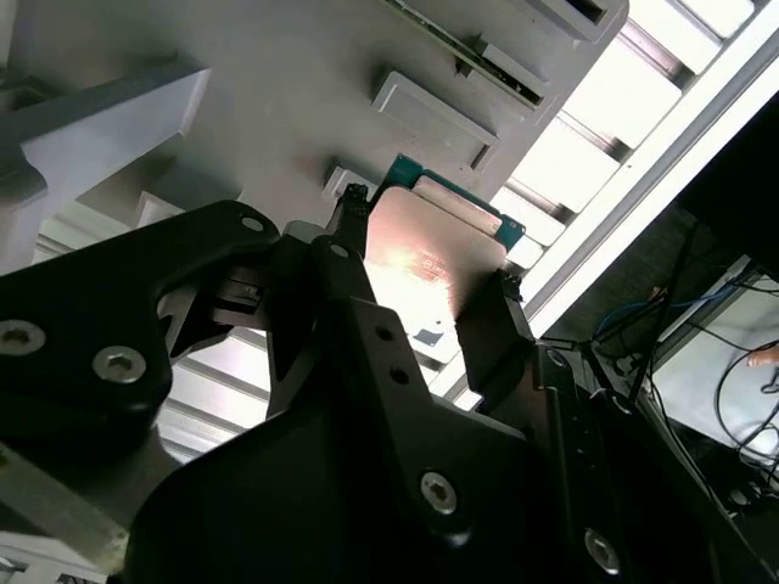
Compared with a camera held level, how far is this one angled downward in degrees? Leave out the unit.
56

